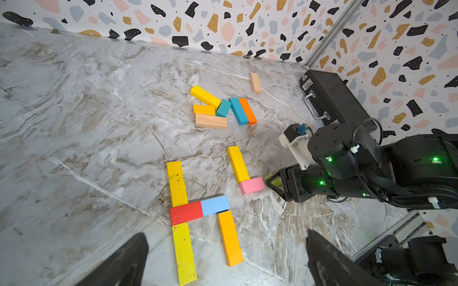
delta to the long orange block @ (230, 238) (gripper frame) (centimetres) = right: 1, down: 20 and forward: 15
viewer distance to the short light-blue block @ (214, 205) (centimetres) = 34
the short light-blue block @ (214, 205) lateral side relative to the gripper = left
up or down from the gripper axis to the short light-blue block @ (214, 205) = down
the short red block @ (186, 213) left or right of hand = left
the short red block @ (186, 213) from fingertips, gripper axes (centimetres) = left: 8, down: 16 and forward: 16
